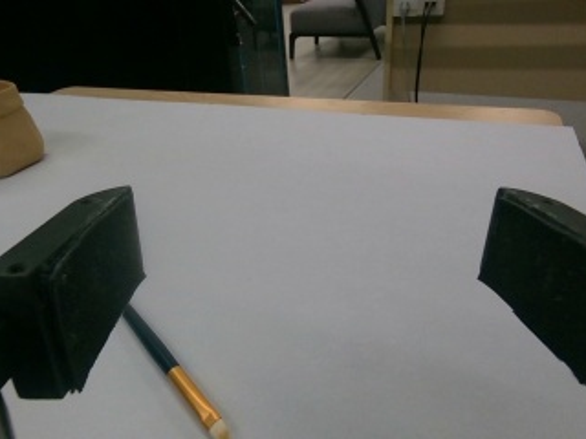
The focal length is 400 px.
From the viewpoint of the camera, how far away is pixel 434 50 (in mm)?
1445

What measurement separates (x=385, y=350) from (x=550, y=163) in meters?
0.233

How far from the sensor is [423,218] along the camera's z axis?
10.78 inches

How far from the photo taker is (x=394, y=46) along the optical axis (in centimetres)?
149.8

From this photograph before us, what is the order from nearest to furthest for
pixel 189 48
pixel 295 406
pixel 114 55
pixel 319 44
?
pixel 295 406 < pixel 114 55 < pixel 189 48 < pixel 319 44

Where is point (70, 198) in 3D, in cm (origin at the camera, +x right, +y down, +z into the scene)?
(-19.3, -1.8, 34.3)

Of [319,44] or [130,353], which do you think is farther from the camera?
[319,44]

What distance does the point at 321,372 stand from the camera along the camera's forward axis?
0.183 metres

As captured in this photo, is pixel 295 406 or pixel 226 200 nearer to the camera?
pixel 295 406

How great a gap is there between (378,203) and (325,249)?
2.54 inches

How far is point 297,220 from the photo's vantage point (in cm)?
28.6

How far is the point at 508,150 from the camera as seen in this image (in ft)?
1.126

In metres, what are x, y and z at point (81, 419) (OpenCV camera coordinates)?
(-0.093, 0.089, 0.174)

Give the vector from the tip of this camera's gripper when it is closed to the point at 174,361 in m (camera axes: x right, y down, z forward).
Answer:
(-0.064, 0.061, 0.077)

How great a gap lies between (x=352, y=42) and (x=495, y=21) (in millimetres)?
2788

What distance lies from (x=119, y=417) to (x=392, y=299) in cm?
14.4

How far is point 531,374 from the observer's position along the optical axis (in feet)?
0.561

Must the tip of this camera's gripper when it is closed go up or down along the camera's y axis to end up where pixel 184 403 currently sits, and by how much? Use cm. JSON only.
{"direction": "down", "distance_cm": 7.6}

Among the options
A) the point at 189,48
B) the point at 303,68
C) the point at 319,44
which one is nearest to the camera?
the point at 189,48

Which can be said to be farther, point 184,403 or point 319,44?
point 319,44

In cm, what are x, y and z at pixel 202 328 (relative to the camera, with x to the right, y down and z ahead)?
(-4.8, 5.8, 21.2)

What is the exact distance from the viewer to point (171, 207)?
0.317 m

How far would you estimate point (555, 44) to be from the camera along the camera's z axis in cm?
129.2

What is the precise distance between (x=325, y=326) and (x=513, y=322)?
9.2cm

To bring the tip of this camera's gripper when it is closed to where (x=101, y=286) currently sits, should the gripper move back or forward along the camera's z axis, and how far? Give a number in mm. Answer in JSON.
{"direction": "back", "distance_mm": 34}

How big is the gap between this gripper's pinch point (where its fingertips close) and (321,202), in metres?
0.193

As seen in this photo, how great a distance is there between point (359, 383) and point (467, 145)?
26.3cm
